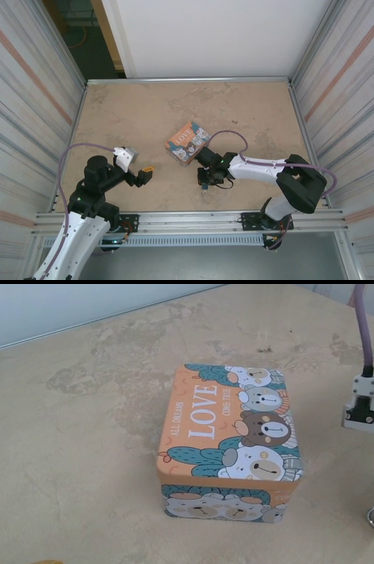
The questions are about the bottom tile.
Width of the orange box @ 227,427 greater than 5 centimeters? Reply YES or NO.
YES
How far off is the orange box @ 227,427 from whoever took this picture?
~30.5 centimeters
